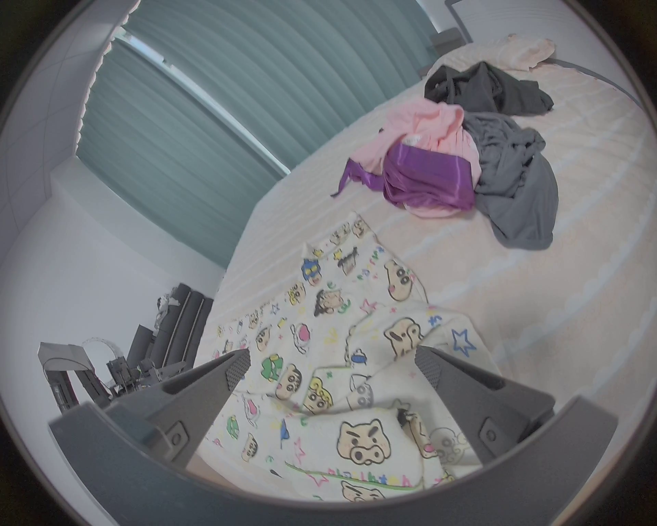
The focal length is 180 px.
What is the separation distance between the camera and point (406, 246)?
0.771 feet

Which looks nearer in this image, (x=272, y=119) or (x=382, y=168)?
(x=382, y=168)

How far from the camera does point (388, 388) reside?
15.2 cm

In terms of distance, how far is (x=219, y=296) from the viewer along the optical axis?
0.699 m

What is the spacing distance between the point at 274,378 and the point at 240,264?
1.900 feet

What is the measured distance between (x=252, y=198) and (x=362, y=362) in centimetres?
182.9

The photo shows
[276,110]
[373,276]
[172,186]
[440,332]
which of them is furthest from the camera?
[172,186]

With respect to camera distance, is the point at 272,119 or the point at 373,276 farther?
the point at 272,119

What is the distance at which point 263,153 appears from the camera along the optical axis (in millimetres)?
1270

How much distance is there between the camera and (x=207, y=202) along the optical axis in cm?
158.5

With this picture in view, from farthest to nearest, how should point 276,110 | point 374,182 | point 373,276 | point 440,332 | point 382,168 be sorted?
point 276,110
point 374,182
point 382,168
point 373,276
point 440,332

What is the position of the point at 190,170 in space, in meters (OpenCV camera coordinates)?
(-1.324, -0.899, 1.305)

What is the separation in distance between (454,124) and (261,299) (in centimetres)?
50.7

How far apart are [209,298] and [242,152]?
1.659 m

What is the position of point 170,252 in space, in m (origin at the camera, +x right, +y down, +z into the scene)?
(-1.867, -0.131, 1.665)

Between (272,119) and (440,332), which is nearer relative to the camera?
(440,332)

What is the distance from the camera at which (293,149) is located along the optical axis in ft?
4.265

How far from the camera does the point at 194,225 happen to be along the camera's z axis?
172.2cm

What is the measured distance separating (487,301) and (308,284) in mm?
261

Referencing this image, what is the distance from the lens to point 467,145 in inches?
6.59

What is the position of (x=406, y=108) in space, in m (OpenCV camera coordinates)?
(0.129, -0.257, 0.218)

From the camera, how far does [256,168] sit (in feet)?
4.644

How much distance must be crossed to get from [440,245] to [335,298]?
0.526ft
